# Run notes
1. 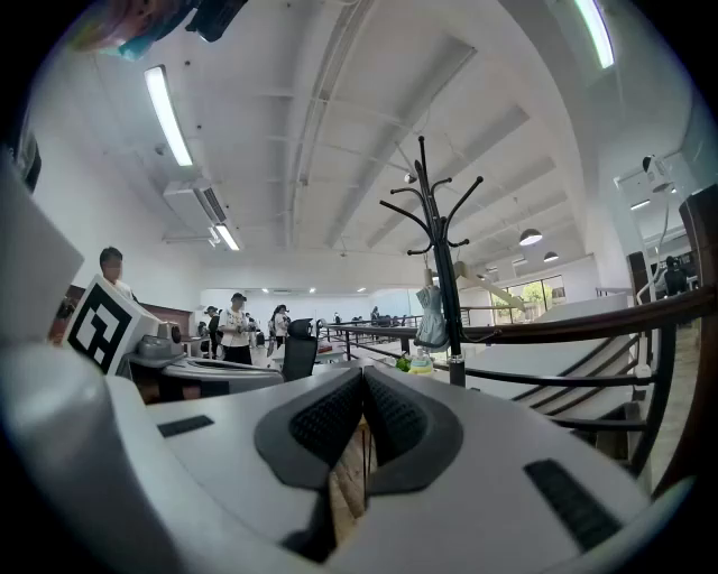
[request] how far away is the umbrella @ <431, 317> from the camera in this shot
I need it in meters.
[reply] 0.52 metres
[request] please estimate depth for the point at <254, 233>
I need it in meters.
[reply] 3.83 metres
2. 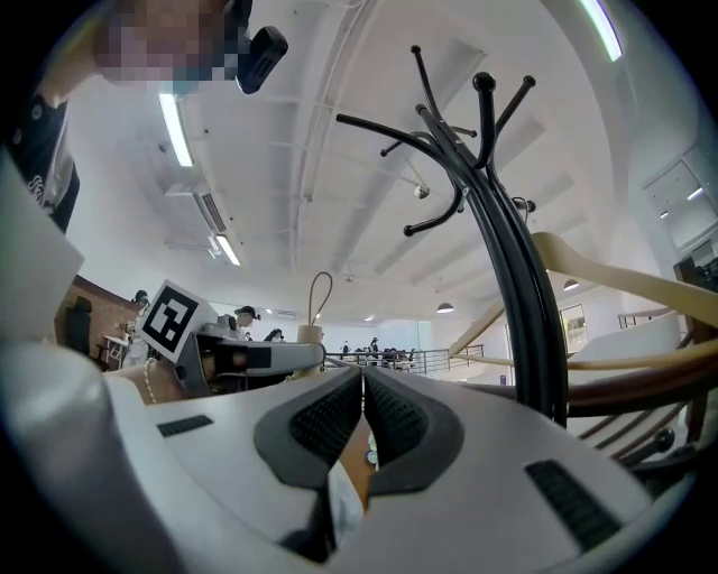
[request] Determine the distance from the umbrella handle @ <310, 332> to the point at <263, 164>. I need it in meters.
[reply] 2.81 metres
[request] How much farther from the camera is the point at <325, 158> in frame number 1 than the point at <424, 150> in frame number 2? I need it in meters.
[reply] 2.07 metres
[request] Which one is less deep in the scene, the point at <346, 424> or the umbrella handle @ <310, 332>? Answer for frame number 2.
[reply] The point at <346, 424>
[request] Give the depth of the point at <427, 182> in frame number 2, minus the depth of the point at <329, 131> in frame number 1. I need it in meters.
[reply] 0.60 metres
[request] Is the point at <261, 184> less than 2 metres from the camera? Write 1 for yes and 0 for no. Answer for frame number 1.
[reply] 0
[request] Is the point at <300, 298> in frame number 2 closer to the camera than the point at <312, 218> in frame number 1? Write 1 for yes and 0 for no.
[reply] 0
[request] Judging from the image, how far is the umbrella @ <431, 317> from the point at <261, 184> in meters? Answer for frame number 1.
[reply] 3.34 metres
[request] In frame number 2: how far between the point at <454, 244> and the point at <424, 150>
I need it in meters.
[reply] 4.35 metres
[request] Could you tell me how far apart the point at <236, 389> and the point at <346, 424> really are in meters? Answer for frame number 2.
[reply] 0.13 metres
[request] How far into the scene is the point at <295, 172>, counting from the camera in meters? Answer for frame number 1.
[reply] 2.31 metres
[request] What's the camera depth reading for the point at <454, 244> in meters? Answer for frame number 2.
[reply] 3.85 metres
